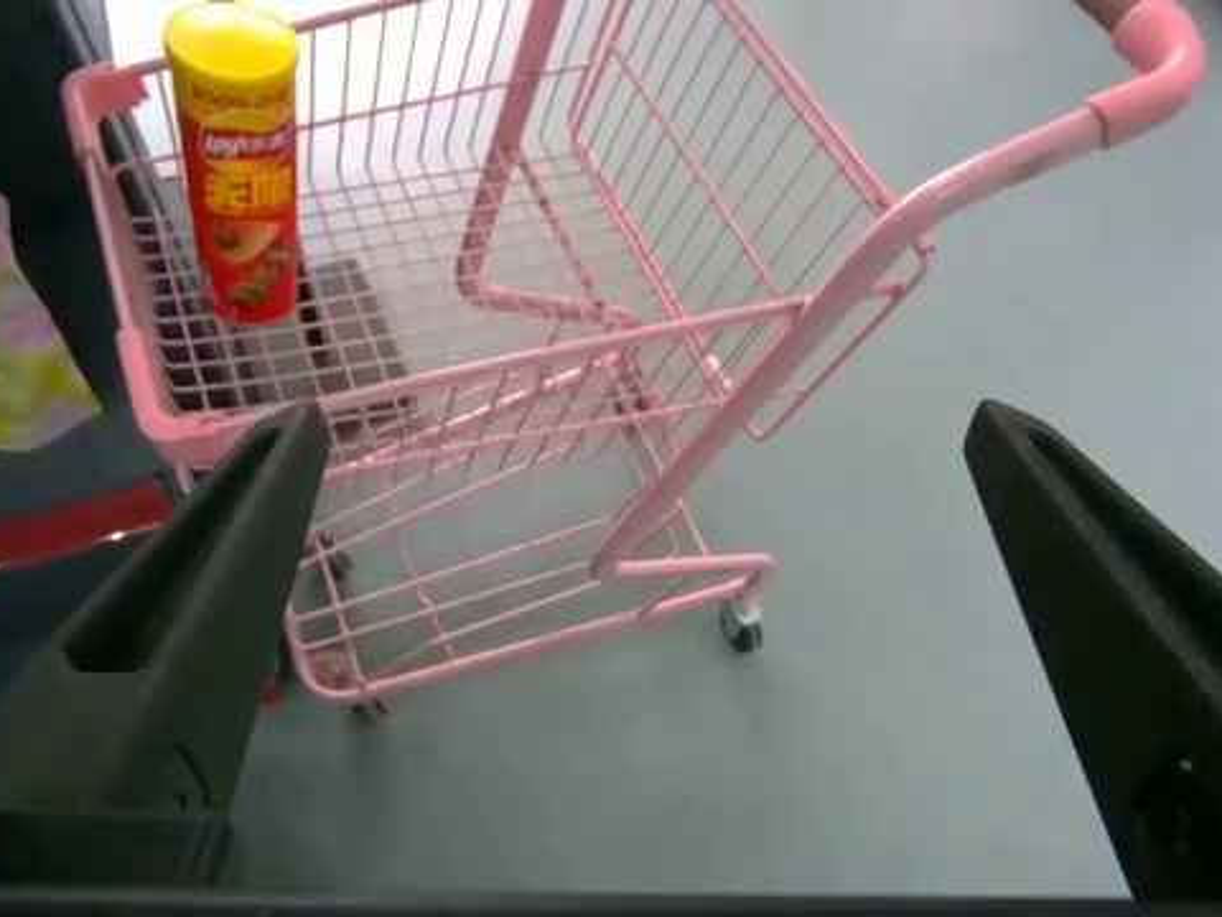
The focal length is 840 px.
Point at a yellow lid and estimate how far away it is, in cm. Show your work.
Location: (230, 42)
Endpoints: (164, 43), (296, 43)
Size in the image = 296 - 164 = 132 px
Real size ≈ 6.7 cm
Depth = focal length × real size / size in the image = 840 × 6.7 / 132 = 42.6 cm
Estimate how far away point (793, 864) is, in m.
1.045
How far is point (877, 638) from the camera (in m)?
1.199
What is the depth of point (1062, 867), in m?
1.097
